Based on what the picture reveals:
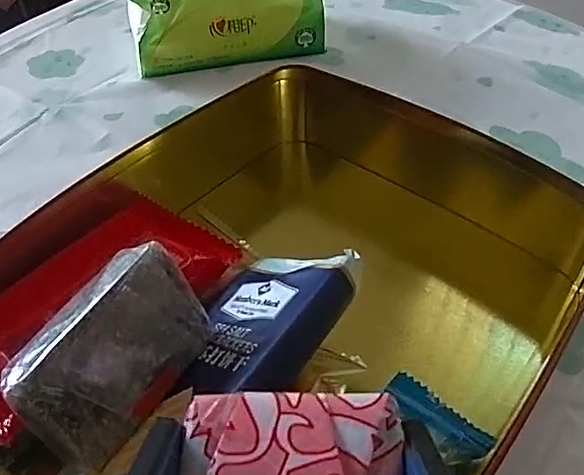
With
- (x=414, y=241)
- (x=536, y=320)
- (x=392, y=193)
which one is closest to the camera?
(x=536, y=320)

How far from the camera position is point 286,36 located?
0.359 m

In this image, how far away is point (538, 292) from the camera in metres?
0.219

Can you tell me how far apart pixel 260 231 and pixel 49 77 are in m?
0.251

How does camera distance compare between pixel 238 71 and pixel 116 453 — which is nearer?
pixel 116 453

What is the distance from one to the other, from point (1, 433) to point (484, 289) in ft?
0.633

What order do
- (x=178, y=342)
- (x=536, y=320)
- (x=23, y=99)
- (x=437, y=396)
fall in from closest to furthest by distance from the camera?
(x=178, y=342) → (x=437, y=396) → (x=536, y=320) → (x=23, y=99)

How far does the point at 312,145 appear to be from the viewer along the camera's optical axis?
0.282 metres

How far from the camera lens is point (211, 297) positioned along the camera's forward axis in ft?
0.624

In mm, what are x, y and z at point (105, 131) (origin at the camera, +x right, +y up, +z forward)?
(-115, 67, 316)

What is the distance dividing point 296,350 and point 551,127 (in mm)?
256

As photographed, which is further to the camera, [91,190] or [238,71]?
[238,71]

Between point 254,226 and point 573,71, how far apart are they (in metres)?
0.299

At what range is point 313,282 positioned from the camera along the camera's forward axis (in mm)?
161

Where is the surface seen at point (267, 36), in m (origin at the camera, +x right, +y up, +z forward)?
(-0.016, 0.139, 0.356)

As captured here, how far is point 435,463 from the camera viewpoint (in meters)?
0.094

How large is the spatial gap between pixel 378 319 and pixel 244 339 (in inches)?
2.92

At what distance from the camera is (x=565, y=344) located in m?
0.143

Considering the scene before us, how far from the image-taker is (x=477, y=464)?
0.507 feet

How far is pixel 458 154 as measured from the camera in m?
0.228

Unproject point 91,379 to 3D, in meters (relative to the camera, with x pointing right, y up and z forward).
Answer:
(-0.055, -0.038, 0.136)

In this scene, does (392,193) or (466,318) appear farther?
(392,193)

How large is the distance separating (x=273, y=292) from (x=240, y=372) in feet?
0.109
